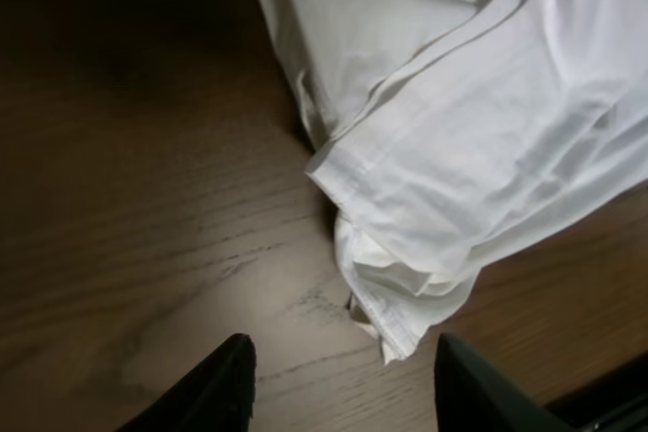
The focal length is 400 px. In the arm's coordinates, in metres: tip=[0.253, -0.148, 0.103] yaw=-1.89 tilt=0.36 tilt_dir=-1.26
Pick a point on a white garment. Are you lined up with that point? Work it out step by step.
White garment: at (547, 95)
Spot straight below the gripper: (269, 225)
Offset right in the image ≈ 0.135 m
Offset up in the image ≈ 0.064 m
Image right, in the arm's axes = (cos(yaw), sin(yaw)) = (cos(-1.89), sin(-1.89)) = (-0.314, -0.949)
Image up, in the arm's axes = (-sin(yaw), cos(yaw)) = (0.949, -0.314)
Move = offset right × image right + offset up × image up = 0.135 × (-0.314, -0.949) + 0.064 × (0.949, -0.314) = (0.018, -0.148) m
New position = tip + move = (0.253, -0.148) + (0.018, -0.148) = (0.271, -0.296) m
Distance to move = √(0.018² + (-0.148)²) = 0.149 m
Lined up (within 0.02 m)? 0.149 ≥ 0.02, so no
